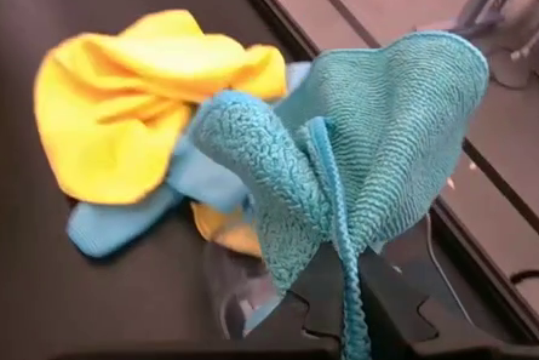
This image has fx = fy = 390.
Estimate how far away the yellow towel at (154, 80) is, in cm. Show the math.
True span ≈ 20.9 cm
Edges: (48, 159), (217, 35)
Span in pixels = √((217 - 48)² + (159 - 35)²) = 210 px
Distance = focal length × true span / span in pixels = 390 × 20.9 / 210 = 38.8 cm
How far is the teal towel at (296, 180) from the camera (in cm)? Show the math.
True span ≈ 7.6 cm
Edges: (193, 141), (412, 224)
Span in pixels = √((412 - 193)² + (224 - 141)²) = 234 px
Distance = focal length × true span / span in pixels = 390 × 7.6 / 234 = 12.7 cm
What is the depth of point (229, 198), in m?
0.317
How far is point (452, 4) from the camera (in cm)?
241.7
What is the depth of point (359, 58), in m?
0.144
